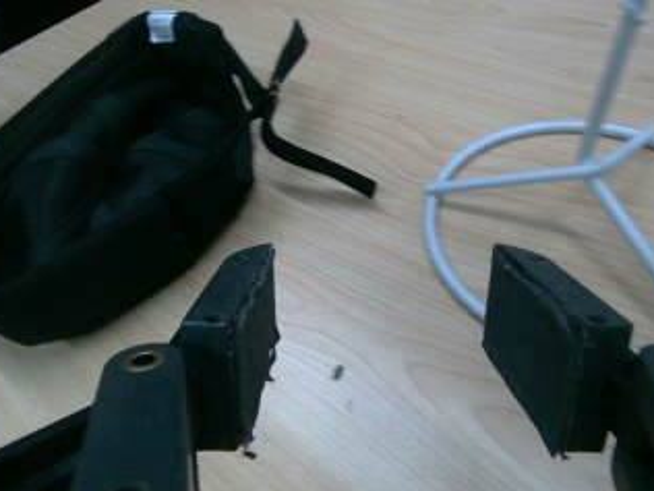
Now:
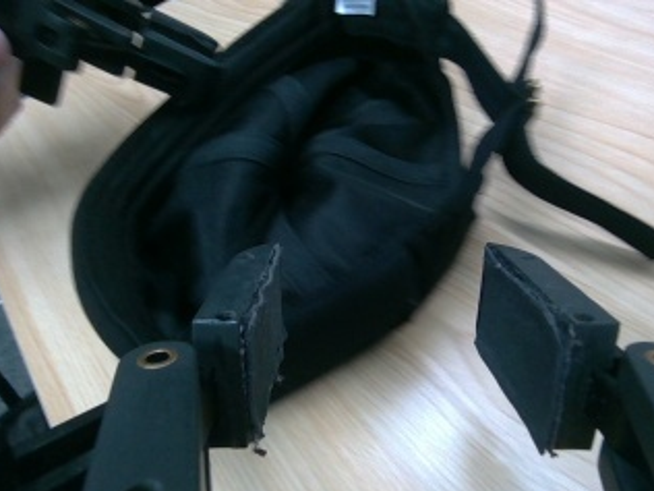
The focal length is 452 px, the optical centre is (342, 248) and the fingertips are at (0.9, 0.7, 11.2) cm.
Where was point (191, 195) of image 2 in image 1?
[21, 189]
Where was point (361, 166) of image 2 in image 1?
[165, 156]
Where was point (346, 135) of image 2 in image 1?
[159, 136]
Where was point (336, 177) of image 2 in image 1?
[143, 165]
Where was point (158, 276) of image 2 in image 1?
out of view
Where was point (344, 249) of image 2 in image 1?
[149, 217]
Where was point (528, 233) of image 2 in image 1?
[292, 191]
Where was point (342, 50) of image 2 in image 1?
[164, 71]
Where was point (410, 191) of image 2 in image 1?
[203, 170]
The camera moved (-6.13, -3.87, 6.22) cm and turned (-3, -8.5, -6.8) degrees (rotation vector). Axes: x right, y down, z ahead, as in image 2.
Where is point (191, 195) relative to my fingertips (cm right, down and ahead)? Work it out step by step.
Same point in image 1: (21, 189)
Lens distortion: small
With the camera's turn undone = (21, 189) rotated by (3, 8.5, 6.8) degrees = (120, 140)
Parallax in x = 120 − 191 = -71 px
Pixels from centre = 120 − 342 = -222 px
Depth = (focal length × move right − pixels from centre × move ahead) / parallax = (452 × (-6.13) − (-222) × 6.22) / (-71) = (-2770.76 − (-1380.84)) / (-71) = -1389.92 / (-71) = 19.6 cm
Right of the camera = (x − centre x) × depth / focal length = (191 − 342) × 19.6 / 452 = -6.5 cm
Down from the camera = (y − centre y) × depth / focal length = (195 − 248) × 19.6 / 452 = -2.3 cm
Offset = (right, down, depth) − fingertips = (-6.5, -2.3, 19.6) − (0.9, 0.7, 11.2) = (-7.4, -3.0, 8.4) cm
If I closed now, would that point be between the fingertips? no
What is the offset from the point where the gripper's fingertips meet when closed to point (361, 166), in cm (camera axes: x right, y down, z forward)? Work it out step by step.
Same point in image 1: (165, 156)
Lens distortion: small
With the camera's turn undone = (165, 156) rotated by (3, 8.5, 6.8) degrees = (250, 120)
Parallax in x = 250 − 361 = -111 px
Pixels from centre = 250 − 342 = -92 px
Depth = (focal length × move right − pixels from centre × move ahead) / parallax = (452 × (-6.13) − (-92) × 6.22) / (-111) = (-2770.76 − (-572.24)) / (-111) = -2198.52 / (-111) = 19.8 cm
Right of the camera = (x − centre x) × depth / focal length = (361 − 342) × 19.8 / 452 = 0.8 cm
Down from the camera = (y − centre y) × depth / focal length = (166 − 248) × 19.8 / 452 = -3.6 cm
Offset = (right, down, depth) − fingertips = (0.8, -3.6, 19.8) − (0.9, 0.7, 11.2) = (-0.1, -4.3, 8.6) cm
If I closed now, would that point be between the fingertips? no
